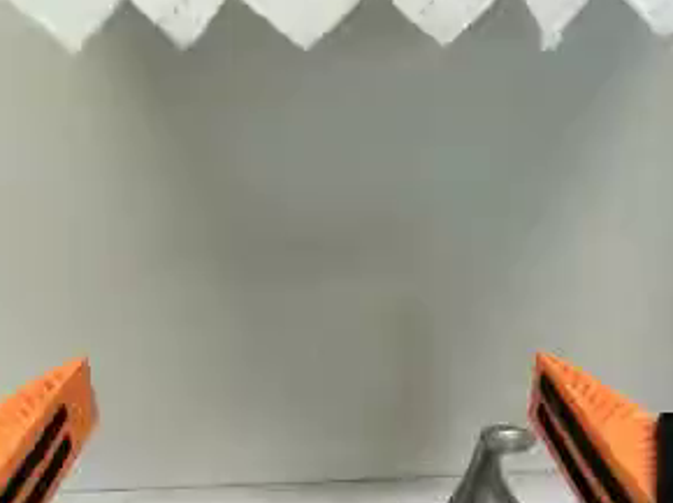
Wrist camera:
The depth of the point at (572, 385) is 6.2 inches.
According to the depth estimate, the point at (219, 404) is 15.5 inches from the camera.
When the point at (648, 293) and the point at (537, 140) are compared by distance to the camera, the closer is the point at (537, 140).
